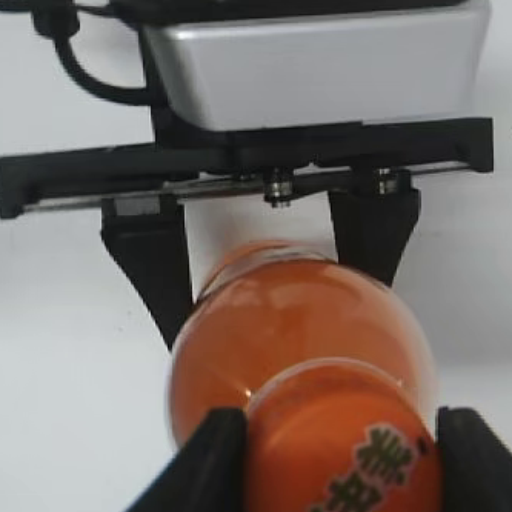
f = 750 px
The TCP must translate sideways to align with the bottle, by 0.9 cm to the left.
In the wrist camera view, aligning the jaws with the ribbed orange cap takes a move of 0.0 cm to the left and 1.3 cm up.
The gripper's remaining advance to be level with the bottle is 2.5 cm.
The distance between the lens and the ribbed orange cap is 10.1 cm.
